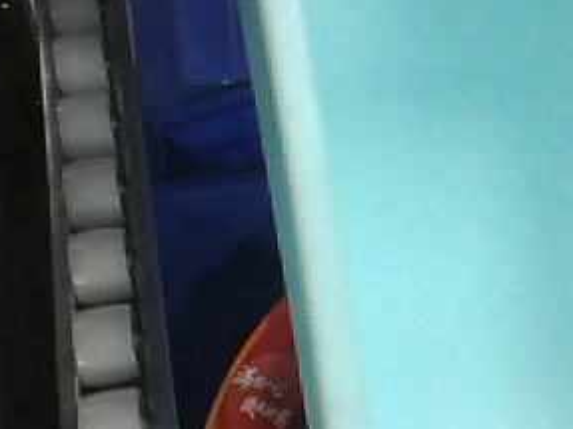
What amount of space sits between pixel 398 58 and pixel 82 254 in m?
0.23

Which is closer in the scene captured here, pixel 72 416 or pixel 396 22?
pixel 396 22

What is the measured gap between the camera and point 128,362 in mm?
396

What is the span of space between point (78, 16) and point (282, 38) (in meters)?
0.40

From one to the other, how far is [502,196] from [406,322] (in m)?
0.04

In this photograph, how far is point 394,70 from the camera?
0.22 m

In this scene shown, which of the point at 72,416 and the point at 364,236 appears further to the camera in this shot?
the point at 72,416

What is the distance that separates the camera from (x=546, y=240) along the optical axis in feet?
0.69

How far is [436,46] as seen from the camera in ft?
0.73

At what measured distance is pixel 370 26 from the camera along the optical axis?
0.23m

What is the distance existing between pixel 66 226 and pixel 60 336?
5.3 cm

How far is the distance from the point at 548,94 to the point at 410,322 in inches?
2.33

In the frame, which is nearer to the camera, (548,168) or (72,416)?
(548,168)

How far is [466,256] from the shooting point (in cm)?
21.2

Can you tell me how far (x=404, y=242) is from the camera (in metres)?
0.22

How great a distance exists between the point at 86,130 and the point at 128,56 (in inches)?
2.11

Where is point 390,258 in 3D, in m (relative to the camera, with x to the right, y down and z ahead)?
(0.023, 0.010, 0.217)

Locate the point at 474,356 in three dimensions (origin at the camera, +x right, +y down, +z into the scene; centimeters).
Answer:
(4.0, 3.0, 20.7)

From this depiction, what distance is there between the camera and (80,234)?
0.43m

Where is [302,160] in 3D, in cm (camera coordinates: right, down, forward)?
(0.2, -0.6, 11.6)

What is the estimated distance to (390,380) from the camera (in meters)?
0.21
